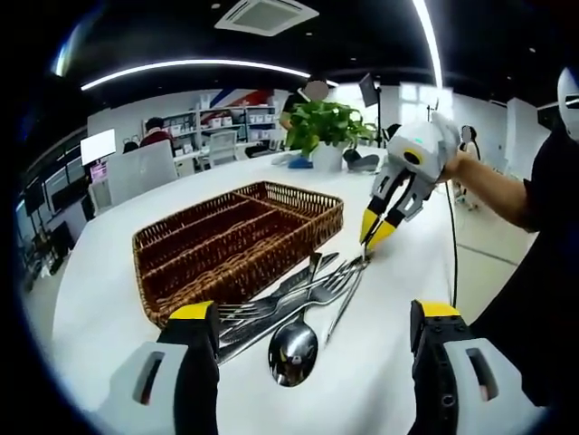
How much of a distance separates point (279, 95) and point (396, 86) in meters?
3.148

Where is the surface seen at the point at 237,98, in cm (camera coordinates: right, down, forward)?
(-165.7, -308.6, 384.7)

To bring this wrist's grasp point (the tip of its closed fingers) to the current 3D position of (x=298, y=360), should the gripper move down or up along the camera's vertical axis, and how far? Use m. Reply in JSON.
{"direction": "down", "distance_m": 0.074}

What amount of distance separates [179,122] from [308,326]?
14.953 ft

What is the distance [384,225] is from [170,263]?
0.290 m

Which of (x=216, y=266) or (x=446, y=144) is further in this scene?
(x=216, y=266)

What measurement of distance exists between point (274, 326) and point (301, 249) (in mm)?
123

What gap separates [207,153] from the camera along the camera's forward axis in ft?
7.277

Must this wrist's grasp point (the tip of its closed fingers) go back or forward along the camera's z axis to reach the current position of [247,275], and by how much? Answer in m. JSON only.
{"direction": "forward", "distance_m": 0.081}

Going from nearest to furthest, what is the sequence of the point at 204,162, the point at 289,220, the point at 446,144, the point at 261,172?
1. the point at 446,144
2. the point at 289,220
3. the point at 261,172
4. the point at 204,162

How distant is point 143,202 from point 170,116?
379.6 cm

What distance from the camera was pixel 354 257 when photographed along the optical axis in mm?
283

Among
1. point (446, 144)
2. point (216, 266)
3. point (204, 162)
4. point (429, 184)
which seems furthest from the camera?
point (204, 162)

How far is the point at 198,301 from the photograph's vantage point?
6.29 inches

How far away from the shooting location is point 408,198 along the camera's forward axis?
9.12 inches

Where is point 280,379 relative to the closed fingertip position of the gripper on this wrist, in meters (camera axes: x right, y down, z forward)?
(-0.019, 0.088, 0.002)

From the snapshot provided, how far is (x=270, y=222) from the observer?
12.96 inches

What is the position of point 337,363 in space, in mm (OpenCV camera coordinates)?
(32, 131, 140)

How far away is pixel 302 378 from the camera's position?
128mm

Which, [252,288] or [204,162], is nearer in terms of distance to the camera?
[252,288]

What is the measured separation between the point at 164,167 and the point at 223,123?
346.2cm

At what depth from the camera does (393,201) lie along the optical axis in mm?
475

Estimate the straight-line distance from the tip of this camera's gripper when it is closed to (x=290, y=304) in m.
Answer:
0.094

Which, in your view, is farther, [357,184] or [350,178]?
[350,178]

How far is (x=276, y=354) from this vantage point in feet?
0.473

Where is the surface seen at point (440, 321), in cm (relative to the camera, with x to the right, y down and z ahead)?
(6.1, 4.4, 6.1)

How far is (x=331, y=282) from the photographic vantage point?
0.774 feet
